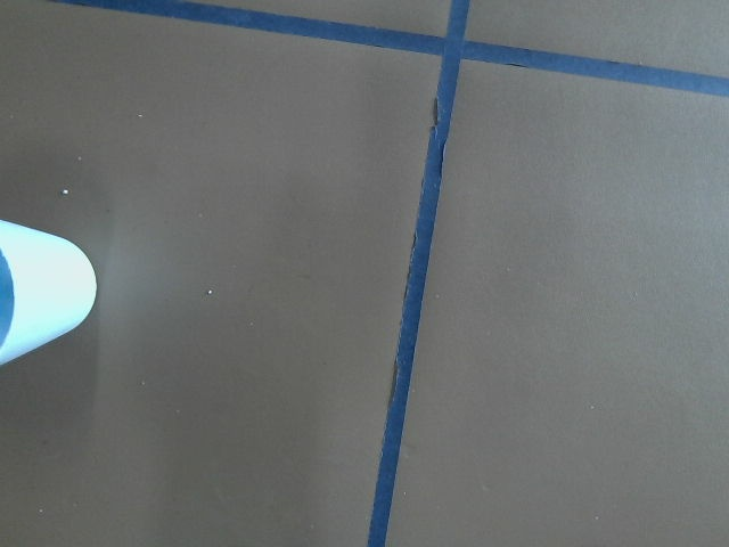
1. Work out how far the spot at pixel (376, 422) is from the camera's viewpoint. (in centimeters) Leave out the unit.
30.3
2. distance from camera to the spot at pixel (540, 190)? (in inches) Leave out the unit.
11.6
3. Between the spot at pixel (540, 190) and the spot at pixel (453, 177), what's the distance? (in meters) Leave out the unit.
0.049
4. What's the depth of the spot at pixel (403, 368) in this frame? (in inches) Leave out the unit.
11.9
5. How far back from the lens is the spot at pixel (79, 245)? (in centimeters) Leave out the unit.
30.2
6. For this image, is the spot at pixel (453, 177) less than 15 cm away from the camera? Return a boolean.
false
